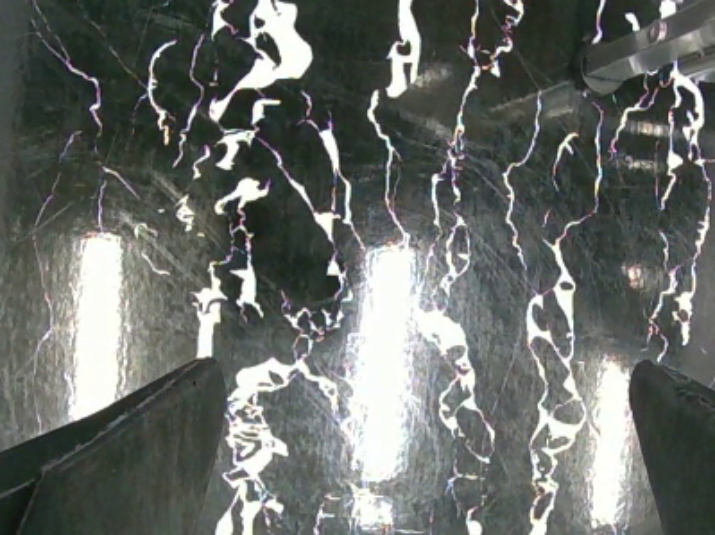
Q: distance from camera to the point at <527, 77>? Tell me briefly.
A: Looks like 31.0 cm.
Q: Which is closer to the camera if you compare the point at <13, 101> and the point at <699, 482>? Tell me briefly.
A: The point at <699, 482> is closer.
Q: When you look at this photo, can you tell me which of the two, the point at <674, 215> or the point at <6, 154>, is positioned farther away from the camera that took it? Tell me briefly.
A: I'd go with the point at <674, 215>.
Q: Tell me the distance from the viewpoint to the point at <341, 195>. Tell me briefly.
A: 30.1 cm.
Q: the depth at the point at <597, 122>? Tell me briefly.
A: I'd estimate 31.7 cm.
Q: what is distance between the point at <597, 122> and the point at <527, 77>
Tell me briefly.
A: approx 4.0 cm
